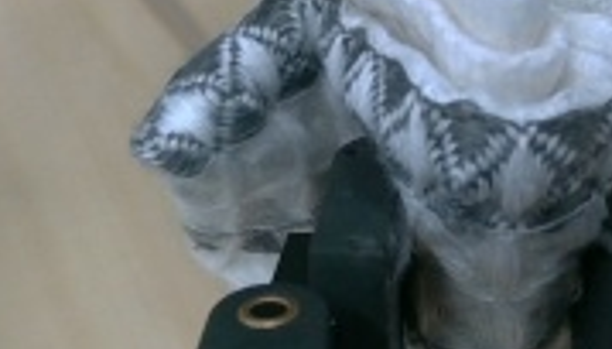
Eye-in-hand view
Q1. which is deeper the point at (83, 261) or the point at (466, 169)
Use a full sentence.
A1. In this photo, of the point at (83, 261) and the point at (466, 169), the more distant one is the point at (83, 261).

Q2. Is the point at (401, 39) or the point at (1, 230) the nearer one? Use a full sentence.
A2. Between the point at (401, 39) and the point at (1, 230), the one closer to the camera is the point at (401, 39).

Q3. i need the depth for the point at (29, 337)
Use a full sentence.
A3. Measured from the camera, the point at (29, 337) is 17.4 centimeters away.

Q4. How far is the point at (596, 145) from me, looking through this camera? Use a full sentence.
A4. The depth at the point at (596, 145) is 6.9 centimeters.

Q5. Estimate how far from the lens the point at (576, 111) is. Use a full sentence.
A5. Along the camera's viewing axis, the point at (576, 111) is 6.8 centimeters out.

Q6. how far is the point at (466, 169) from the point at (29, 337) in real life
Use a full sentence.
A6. The real-world distance between the point at (29, 337) and the point at (466, 169) is approximately 13.3 centimeters.

